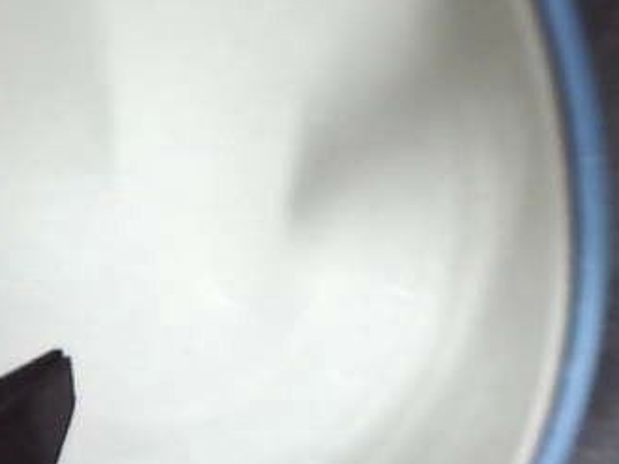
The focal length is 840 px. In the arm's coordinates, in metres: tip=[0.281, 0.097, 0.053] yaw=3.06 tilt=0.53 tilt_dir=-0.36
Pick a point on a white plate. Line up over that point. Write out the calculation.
White plate: at (164, 79)
Going straight down, the gripper lands at: (457, 321)
Gap right in the picture ≈ -0.065 m
Gap up in the picture ≈ 0.035 m
Picture right, in the arm's axes = (cos(yaw), sin(yaw)) = (cos(3.06), sin(3.06)) = (-0.997, 0.082)
Picture up, in the arm's axes = (-sin(yaw), cos(yaw)) = (-0.082, -0.997)
Move = gap right × picture right + gap up × picture up = -0.065 × (-0.997, 0.082) + 0.035 × (-0.082, -0.997) = (0.062, -0.040) m
New position = tip + move = (0.281, 0.097) + (0.062, -0.040) = (0.343, 0.057) m
Distance to move = √(0.062² + (-0.040)²) = 0.074 m
Lined up before moving (within 0.02 m)? 0.074 ≥ 0.02, so no
